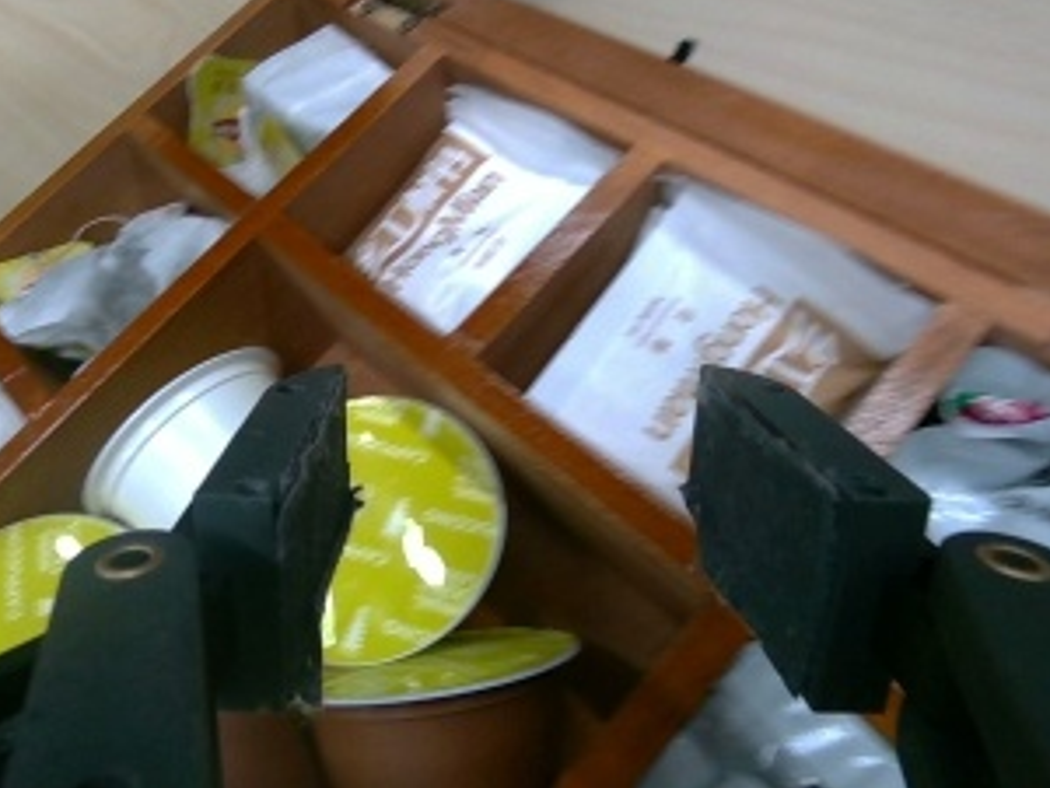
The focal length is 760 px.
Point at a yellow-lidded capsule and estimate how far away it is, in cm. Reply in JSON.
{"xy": [414, 520], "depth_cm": 14.3}
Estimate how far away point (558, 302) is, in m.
0.150
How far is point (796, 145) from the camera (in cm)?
14.6
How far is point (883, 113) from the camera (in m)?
0.201
